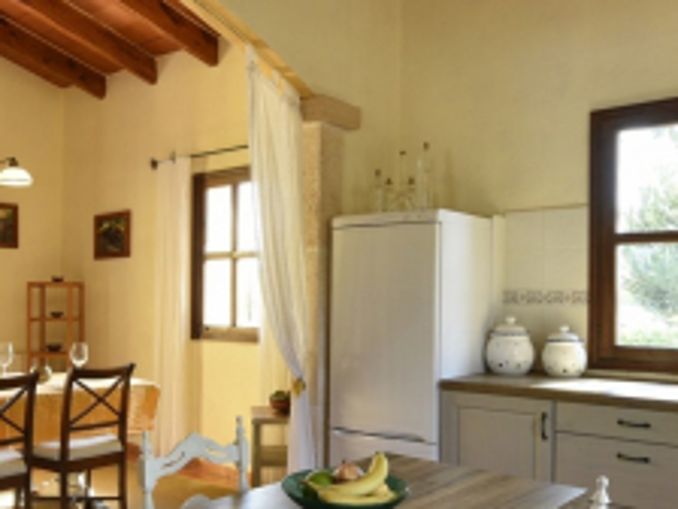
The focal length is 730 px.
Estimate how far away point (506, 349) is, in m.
3.488
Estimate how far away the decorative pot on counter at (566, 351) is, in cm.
340.4
